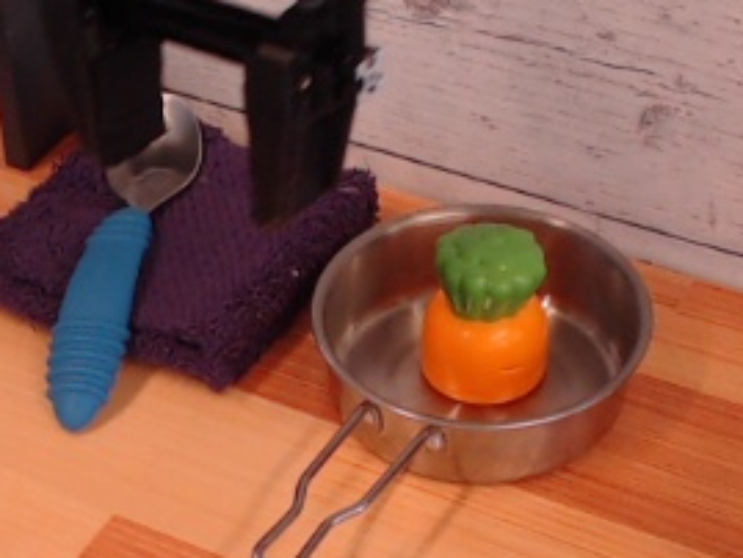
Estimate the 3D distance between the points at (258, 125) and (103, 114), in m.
0.056
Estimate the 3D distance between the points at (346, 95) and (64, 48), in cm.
8.0
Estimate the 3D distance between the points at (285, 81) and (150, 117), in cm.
7.7
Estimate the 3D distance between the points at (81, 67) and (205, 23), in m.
0.039
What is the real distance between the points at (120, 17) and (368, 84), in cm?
7.1
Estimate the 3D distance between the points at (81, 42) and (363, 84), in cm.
7.7
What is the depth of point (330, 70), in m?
0.381
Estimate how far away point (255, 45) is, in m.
0.390
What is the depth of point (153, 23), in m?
0.406
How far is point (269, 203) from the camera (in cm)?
40.6
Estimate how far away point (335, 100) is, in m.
0.385
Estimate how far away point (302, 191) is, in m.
0.415
